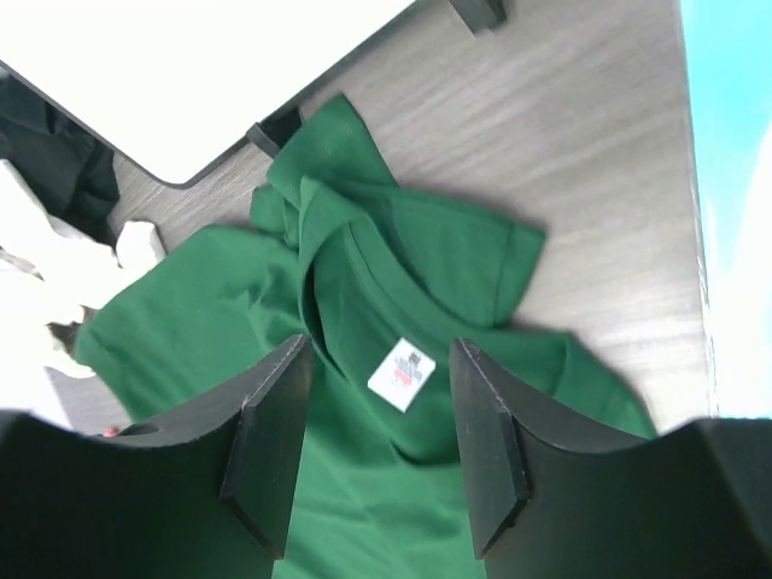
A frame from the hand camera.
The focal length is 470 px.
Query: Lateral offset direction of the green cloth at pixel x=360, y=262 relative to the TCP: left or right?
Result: left
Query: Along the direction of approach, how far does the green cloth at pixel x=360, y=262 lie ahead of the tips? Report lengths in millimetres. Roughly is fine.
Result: 105 mm
